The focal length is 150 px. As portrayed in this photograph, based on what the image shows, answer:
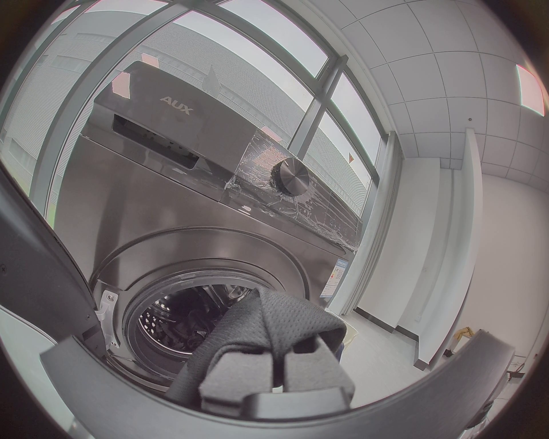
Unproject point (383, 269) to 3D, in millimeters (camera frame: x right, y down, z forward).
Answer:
(1679, 775, 1892)

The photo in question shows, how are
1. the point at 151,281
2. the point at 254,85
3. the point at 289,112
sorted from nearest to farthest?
the point at 151,281
the point at 254,85
the point at 289,112

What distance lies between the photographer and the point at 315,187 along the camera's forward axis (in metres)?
0.260

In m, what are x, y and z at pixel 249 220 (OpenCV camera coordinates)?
(-0.034, 0.003, 0.206)

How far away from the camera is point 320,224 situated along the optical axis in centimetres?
26.8

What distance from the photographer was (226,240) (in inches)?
7.92

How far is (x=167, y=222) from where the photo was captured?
0.154 metres

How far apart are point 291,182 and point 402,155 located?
322.9 centimetres

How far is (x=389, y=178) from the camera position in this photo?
5.708 feet

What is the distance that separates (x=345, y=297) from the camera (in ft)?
5.186

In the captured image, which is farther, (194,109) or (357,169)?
(357,169)

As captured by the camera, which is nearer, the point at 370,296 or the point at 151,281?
the point at 151,281

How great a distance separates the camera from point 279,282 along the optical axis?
272mm

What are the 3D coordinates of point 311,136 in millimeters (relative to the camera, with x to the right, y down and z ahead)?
(281, -627, 1021)

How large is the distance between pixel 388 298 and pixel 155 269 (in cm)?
261.2

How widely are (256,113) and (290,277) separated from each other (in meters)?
1.128

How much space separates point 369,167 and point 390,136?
3.003 ft

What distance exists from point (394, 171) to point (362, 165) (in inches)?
27.48

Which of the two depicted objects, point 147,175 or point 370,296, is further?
point 370,296

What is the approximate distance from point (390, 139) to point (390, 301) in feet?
8.199

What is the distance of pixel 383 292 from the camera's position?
1759mm

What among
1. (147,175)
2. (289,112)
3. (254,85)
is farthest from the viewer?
(289,112)

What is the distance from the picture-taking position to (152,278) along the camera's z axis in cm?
15.7
